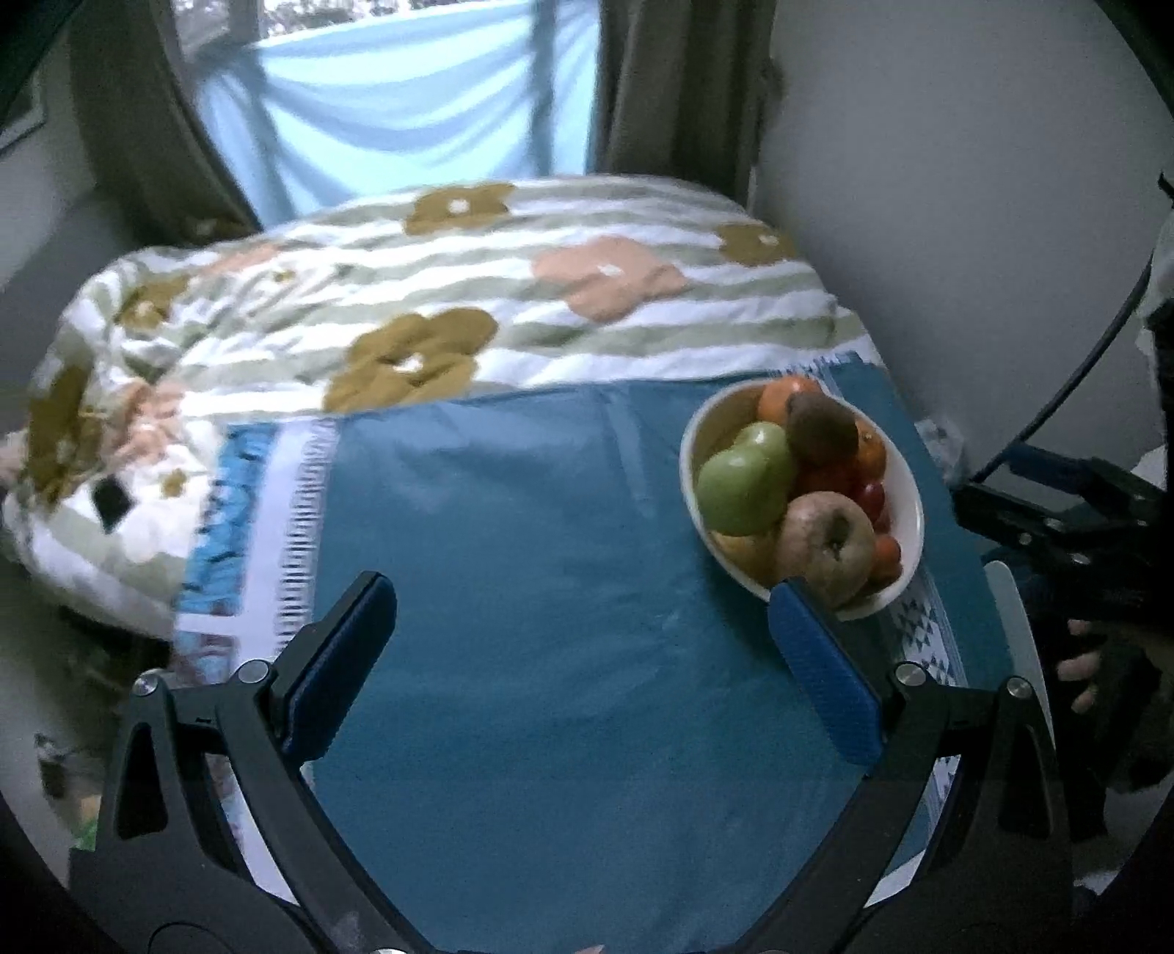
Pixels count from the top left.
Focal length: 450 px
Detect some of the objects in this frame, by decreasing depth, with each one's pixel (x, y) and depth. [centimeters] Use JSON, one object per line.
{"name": "white bowl", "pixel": [714, 427], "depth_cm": 32.6}
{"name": "orange fruit", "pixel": [772, 406], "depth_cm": 31.2}
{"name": "green apple", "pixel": [771, 439], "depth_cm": 27.9}
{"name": "orange fruit", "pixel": [872, 453], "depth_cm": 27.8}
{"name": "red fruit", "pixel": [844, 478], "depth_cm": 26.6}
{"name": "red fruit", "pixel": [871, 496], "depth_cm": 25.4}
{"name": "brown kiwi", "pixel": [822, 431], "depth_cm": 25.3}
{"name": "orange fruit", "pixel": [886, 569], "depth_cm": 24.2}
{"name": "green apple", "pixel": [739, 492], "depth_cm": 23.7}
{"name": "brown round fruit", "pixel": [826, 540], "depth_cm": 22.4}
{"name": "blue tablecloth", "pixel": [574, 730], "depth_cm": 21.6}

